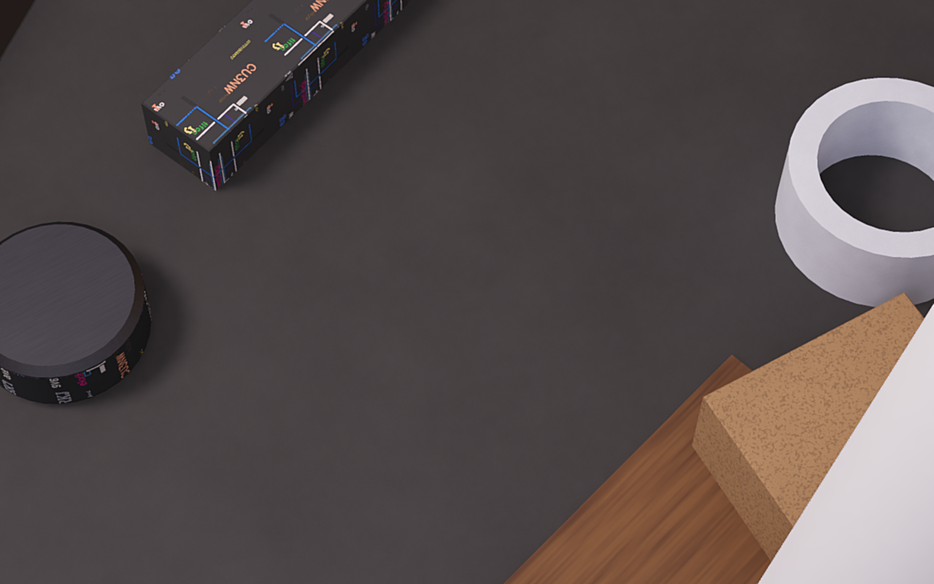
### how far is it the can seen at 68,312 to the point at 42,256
3.4 centimetres.

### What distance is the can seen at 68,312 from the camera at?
99.1 centimetres.

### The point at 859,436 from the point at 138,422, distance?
55.0 centimetres.

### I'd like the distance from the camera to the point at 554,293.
103.8 centimetres.

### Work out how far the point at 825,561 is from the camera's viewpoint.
55.0 centimetres.

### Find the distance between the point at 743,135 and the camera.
108.6 centimetres.

